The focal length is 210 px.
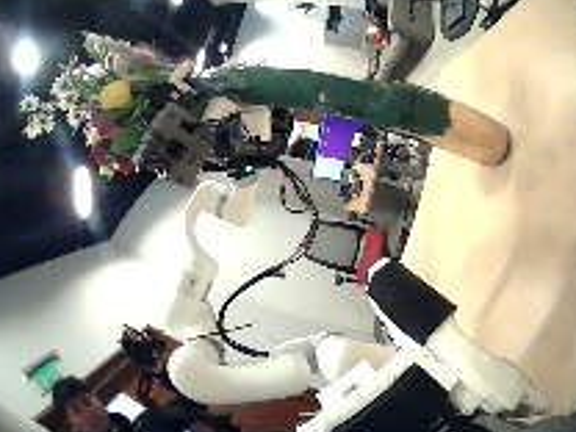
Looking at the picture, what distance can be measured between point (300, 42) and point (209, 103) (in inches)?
192.36

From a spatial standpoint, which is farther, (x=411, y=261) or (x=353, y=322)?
(x=353, y=322)

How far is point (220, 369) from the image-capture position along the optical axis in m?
0.337

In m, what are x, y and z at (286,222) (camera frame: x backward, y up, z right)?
(-2.764, -0.092, -0.017)

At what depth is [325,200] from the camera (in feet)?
9.088

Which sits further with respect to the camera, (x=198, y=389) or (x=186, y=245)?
(x=186, y=245)

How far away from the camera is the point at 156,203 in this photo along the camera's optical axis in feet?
8.783

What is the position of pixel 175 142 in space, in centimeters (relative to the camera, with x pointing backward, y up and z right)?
(-21.2, 8.2, -12.6)

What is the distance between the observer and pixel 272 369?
1.171ft

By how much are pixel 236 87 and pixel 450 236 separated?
0.537 m

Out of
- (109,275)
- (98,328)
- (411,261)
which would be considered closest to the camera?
(411,261)

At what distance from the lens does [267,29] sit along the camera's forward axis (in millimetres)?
3644

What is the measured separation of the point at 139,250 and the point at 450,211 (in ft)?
9.102

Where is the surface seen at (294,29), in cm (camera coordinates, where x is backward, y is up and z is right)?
(-358.2, 401.4, 19.8)

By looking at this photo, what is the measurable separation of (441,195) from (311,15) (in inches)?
206.45

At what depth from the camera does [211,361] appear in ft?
1.177

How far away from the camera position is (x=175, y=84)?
225 mm

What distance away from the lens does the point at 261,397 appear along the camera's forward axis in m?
0.324

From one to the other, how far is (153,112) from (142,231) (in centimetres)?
271.7

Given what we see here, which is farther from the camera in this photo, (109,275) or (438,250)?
(109,275)

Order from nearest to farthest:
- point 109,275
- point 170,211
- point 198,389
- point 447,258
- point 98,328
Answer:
point 198,389
point 447,258
point 98,328
point 109,275
point 170,211

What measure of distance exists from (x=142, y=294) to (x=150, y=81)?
220.1cm

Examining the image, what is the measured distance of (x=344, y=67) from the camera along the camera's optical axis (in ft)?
12.013
